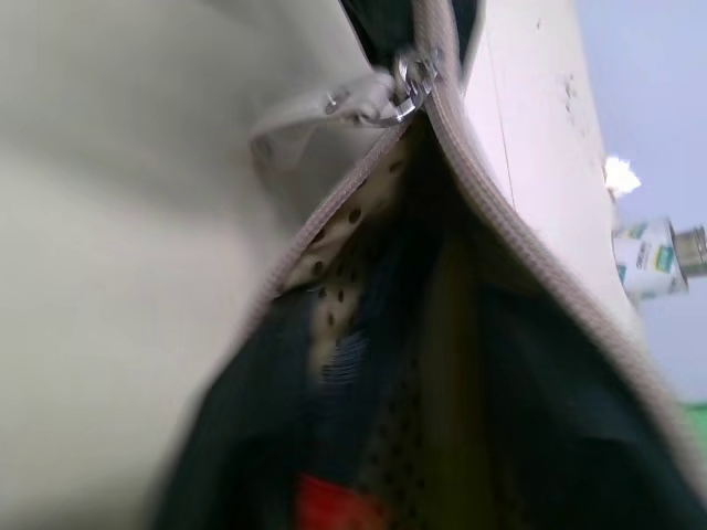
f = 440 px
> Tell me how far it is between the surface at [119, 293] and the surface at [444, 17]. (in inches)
3.2 in
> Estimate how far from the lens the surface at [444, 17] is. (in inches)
3.0 in
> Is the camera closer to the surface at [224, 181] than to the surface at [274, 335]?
No
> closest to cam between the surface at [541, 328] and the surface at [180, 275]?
The surface at [541, 328]
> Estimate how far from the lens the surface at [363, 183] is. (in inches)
3.2 in
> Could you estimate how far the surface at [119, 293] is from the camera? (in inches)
3.6 in
